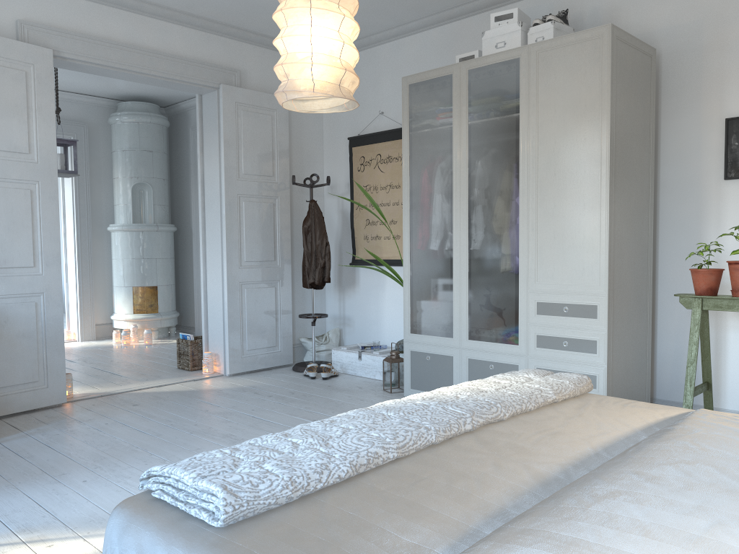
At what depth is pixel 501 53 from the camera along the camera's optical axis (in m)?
3.74

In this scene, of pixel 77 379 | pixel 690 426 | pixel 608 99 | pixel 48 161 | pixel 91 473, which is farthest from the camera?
pixel 77 379

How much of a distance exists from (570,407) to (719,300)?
177cm

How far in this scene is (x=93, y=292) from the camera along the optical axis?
7439 mm

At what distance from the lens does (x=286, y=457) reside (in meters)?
1.33

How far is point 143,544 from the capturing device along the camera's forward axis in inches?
46.1

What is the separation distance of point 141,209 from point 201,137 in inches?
95.9

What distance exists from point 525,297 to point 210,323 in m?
2.81

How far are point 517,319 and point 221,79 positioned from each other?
11.7 feet

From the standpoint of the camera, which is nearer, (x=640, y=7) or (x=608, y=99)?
(x=608, y=99)

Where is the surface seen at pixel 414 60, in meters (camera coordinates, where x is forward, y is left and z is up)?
(5.15, -0.36, 1.83)

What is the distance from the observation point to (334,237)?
5.92m

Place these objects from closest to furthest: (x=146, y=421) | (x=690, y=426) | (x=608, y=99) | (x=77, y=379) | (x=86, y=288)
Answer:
(x=690, y=426)
(x=608, y=99)
(x=146, y=421)
(x=77, y=379)
(x=86, y=288)

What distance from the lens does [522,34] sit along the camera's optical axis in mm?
3814

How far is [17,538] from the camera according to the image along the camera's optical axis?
90.9 inches

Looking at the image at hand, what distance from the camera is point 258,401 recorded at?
437 cm

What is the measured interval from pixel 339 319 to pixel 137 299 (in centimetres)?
275

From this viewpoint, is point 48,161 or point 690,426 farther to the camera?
point 48,161

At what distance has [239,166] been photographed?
5219 millimetres

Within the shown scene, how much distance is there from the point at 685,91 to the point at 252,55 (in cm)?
335

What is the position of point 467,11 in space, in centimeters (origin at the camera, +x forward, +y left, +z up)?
(471, -72, 204)

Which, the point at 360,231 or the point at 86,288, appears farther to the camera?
the point at 86,288

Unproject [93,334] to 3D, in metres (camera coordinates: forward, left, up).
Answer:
(7.46, 3.22, -0.53)
